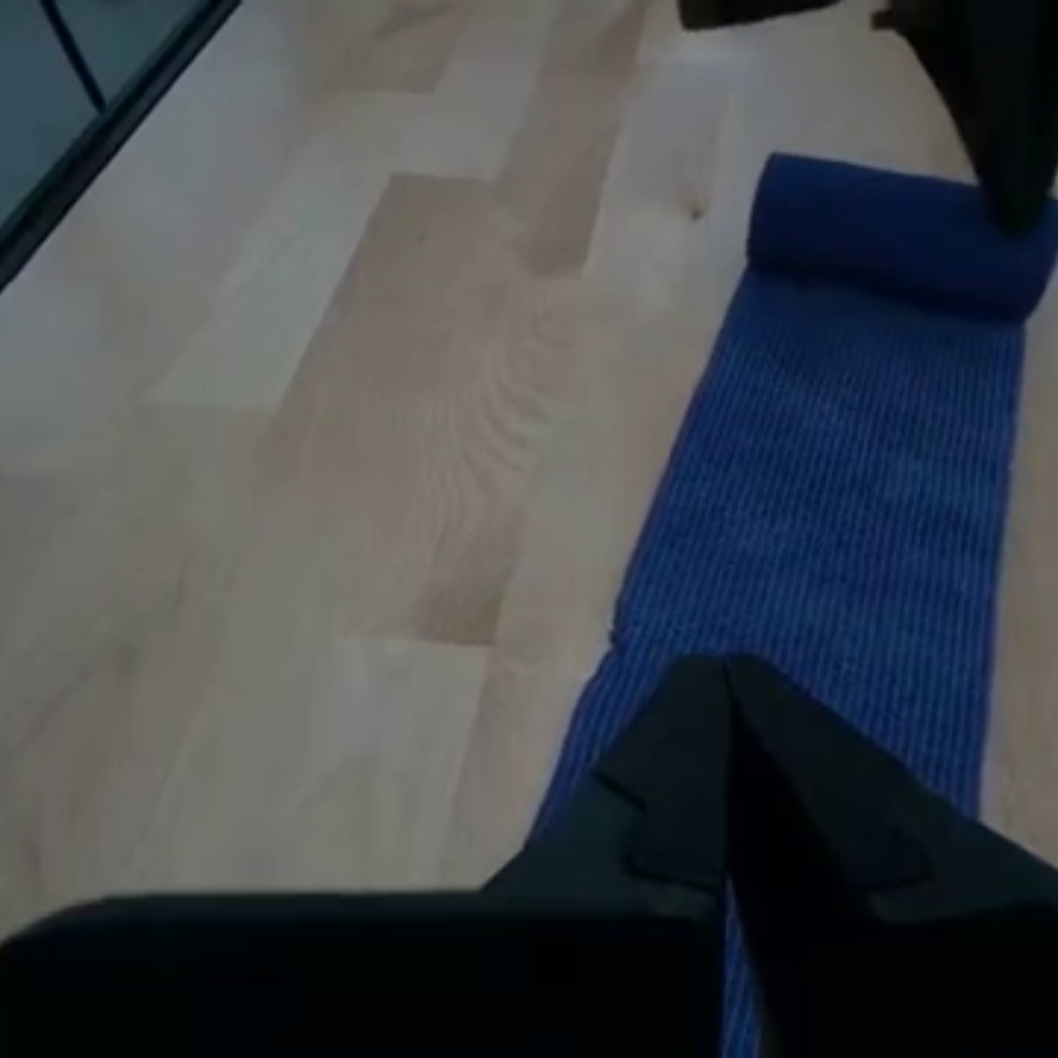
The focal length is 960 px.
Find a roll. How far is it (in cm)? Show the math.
Pixel: (991, 260)
Edge pixels: (752, 209), (1052, 268)
Size in the image = √((1052 − 752)² + (268 − 209)²) = 306 px
True size ≈ 10.1 cm
Distance from the camera = focal length × true size / size in the image = 960 × 10.1 / 306 = 31.7 cm
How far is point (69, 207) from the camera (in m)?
0.386
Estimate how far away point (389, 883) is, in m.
0.218
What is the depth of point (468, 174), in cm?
40.0
